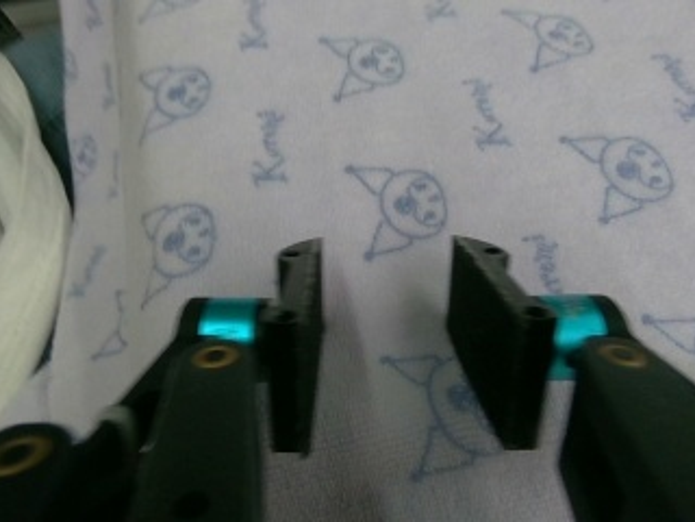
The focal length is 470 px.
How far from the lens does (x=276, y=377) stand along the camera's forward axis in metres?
0.074

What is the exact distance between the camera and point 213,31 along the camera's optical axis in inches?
7.10

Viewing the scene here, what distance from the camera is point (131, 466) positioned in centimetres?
6.1

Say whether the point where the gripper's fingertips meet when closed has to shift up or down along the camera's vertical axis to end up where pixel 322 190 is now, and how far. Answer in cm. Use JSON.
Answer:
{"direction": "up", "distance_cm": 2.9}

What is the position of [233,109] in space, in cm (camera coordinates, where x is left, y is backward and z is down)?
(4.0, -16.5, -5.3)

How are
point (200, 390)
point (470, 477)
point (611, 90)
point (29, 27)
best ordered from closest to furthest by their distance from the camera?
1. point (200, 390)
2. point (470, 477)
3. point (611, 90)
4. point (29, 27)

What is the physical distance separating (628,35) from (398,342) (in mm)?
153

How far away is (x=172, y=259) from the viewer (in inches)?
5.33

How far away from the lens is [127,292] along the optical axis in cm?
13.7

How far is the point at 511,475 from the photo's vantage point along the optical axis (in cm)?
11.0

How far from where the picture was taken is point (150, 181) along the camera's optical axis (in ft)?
0.507

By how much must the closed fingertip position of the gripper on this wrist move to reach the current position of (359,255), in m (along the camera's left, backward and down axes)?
(0.003, -0.026, -0.008)

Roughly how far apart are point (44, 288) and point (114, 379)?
10.0cm

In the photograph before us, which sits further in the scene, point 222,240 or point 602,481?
point 222,240

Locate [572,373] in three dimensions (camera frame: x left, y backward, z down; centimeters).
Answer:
(-3.7, -7.8, 1.8)

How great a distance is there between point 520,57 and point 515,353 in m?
0.143

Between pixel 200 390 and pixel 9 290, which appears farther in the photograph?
pixel 9 290

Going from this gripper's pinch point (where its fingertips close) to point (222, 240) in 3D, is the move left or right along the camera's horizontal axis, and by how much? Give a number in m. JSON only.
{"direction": "left", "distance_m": 0.043}

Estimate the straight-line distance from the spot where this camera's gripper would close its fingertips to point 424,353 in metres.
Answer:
0.027

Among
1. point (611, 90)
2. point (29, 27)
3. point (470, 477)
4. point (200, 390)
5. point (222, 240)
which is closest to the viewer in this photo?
point (200, 390)

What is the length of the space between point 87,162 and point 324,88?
0.089 metres

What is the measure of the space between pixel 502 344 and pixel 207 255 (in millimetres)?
87

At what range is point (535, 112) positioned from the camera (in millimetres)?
173

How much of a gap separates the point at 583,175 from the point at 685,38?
77 mm

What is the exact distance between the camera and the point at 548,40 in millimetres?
181

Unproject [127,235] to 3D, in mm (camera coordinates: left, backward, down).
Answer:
(70, -148, -8)
